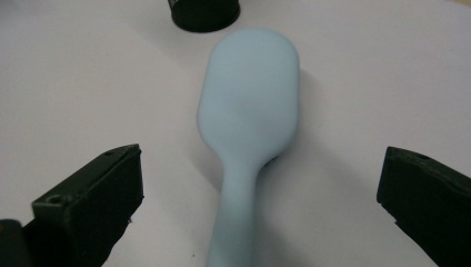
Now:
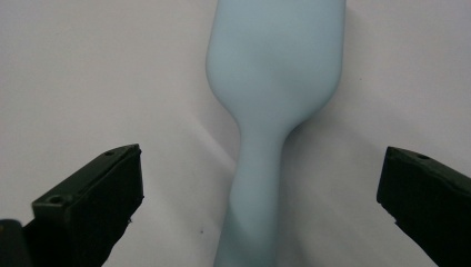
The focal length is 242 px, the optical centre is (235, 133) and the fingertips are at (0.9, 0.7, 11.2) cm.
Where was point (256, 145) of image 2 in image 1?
[235, 178]
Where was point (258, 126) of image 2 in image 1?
[237, 162]
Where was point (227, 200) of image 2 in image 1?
[213, 226]
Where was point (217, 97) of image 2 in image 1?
[203, 139]
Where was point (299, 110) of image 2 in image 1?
[269, 145]
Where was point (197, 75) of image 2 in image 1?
[189, 126]
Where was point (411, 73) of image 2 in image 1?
[360, 119]
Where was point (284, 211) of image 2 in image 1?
[263, 235]
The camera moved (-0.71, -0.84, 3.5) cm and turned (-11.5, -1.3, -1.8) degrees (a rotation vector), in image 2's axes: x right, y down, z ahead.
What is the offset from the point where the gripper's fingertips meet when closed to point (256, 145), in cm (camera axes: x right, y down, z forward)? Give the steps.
Match in image 1: (235, 178)
Lens distortion: small
Corrected for the turn = (235, 178) rotated by (11.5, 1.3, 1.8) degrees = (240, 129)
Shift in x = 240 − 256 = -16 px
Pixels from centre = 240 − 235 = 5 px
Depth = (focal length × move right − pixels from centre × move ahead) ÷ shift = (242 × (-0.71) − 5 × 3.5) ÷ (-16) = (-171.82 − 17.5) ÷ (-16) = -189.32 ÷ (-16) = 11.8 cm
Right of the camera = (x − centre x) × depth ÷ focal length = (256 − 235) × 11.8 ÷ 242 = 1.0 cm
Down from the camera = (y − centre y) × depth ÷ focal length = (145 − 133) × 11.8 ÷ 242 = 0.6 cm
From the fingertips = (right, down, depth) − fingertips = (1.0, 0.6, 11.8) − (0.9, 0.7, 11.2) = (0.1, -0.1, 0.6) cm
Between the fingers? maybe
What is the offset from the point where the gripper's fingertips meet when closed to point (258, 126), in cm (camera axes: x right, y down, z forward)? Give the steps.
Match in image 1: (237, 162)
Lens distortion: small
Corrected for the turn = (237, 162) rotated by (11.5, 1.3, 1.8) degrees = (242, 113)
Shift in x = 242 − 258 = -16 px
Pixels from centre = 242 − 235 = 7 px
Depth = (focal length × move right − pixels from centre × move ahead) ÷ shift = (242 × (-0.71) − 7 × 3.5) ÷ (-16) = (-171.82 − 24.5) ÷ (-16) = -196.32 ÷ (-16) = 12.3 cm
Right of the camera = (x − centre x) × depth ÷ focal length = (258 − 235) × 12.3 ÷ 242 = 1.2 cm
Down from the camera = (y − centre y) × depth ÷ focal length = (126 − 133) × 12.3 ÷ 242 = -0.4 cm
From the fingertips = (right, down, depth) − fingertips = (1.2, -0.4, 12.3) − (0.9, 0.7, 11.2) = (0.3, -1.1, 1.1) cm
Between the fingers? maybe
